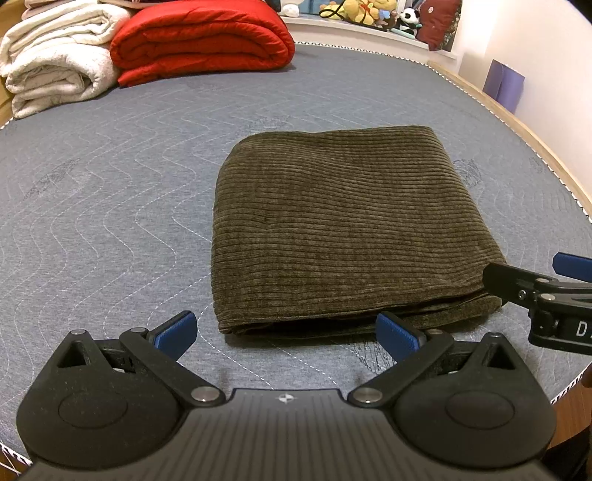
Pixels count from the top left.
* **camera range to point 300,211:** 259 millimetres.
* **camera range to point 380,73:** 907 millimetres.
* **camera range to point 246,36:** 660 millimetres.
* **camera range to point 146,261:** 284 millimetres.
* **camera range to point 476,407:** 47 millimetres.
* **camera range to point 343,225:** 262 millimetres.
